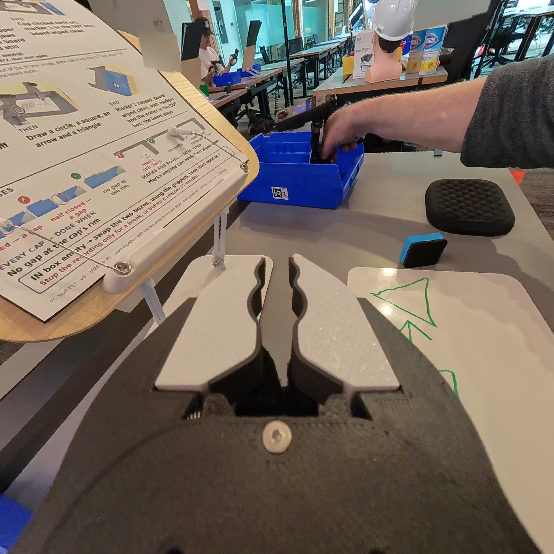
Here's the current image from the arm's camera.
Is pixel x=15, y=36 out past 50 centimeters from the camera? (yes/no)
No

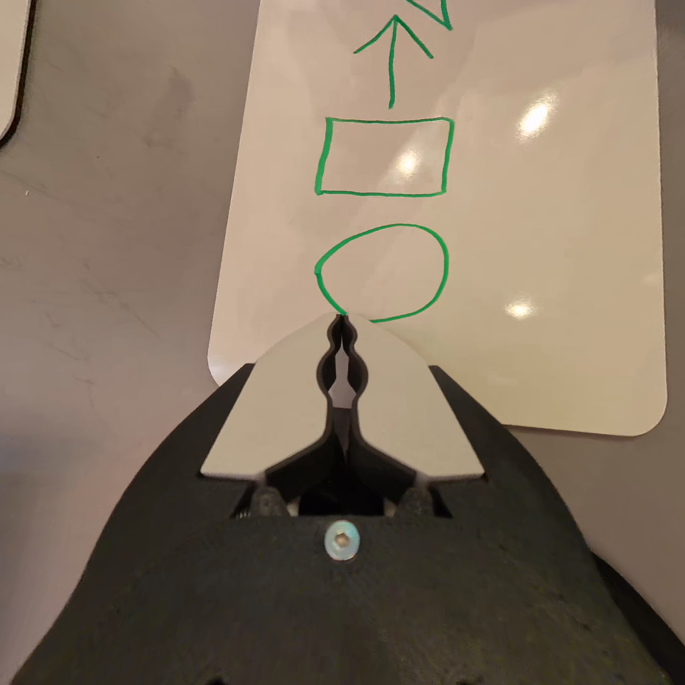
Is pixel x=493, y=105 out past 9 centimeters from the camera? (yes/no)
Yes

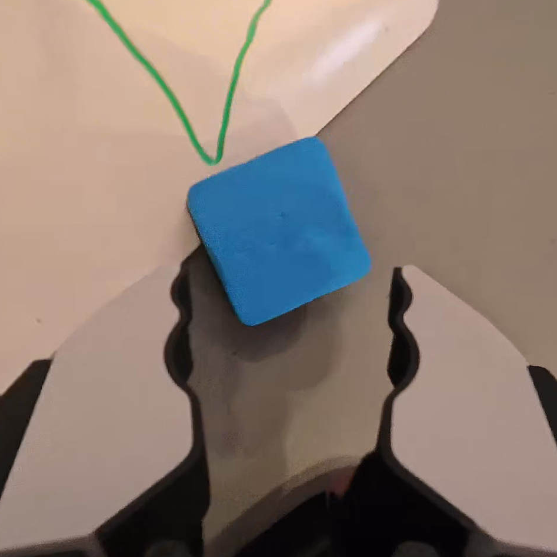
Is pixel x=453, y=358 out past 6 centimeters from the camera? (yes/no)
Yes

